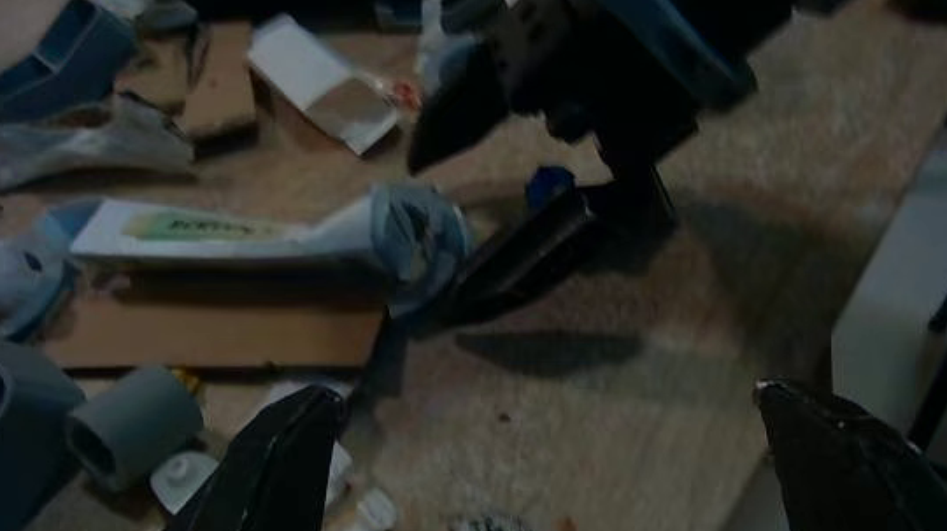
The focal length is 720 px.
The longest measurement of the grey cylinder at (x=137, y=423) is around 4 cm.
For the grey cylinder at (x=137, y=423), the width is 3 cm.
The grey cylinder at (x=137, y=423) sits 21 cm from the camera.
